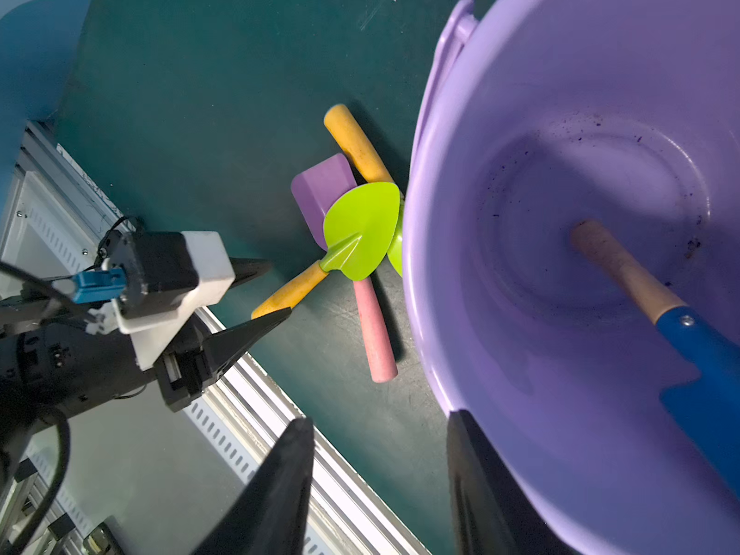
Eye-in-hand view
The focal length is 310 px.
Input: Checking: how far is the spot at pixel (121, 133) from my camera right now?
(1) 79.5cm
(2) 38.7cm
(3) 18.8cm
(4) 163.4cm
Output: 2
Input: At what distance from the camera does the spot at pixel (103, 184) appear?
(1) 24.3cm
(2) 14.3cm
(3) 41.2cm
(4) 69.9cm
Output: 3
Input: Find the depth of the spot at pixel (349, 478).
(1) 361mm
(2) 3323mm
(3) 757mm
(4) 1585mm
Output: 1
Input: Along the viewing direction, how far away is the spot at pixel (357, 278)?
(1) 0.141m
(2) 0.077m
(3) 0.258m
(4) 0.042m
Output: 3
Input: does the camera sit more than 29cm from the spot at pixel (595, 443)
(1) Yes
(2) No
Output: 2
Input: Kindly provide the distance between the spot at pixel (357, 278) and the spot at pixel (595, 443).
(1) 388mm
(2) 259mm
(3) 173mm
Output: 3
